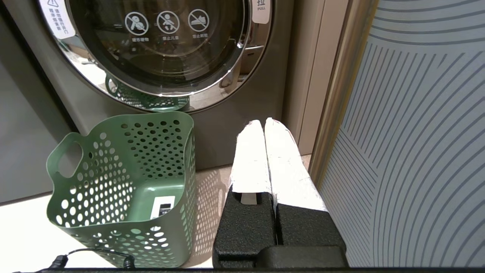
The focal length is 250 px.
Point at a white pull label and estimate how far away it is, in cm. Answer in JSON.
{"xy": [51, 15], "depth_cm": 53.0}
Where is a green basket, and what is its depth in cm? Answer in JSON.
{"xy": [135, 169], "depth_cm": 83.9}
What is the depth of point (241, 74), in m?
0.719
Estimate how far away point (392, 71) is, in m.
0.319
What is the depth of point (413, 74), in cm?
29.3
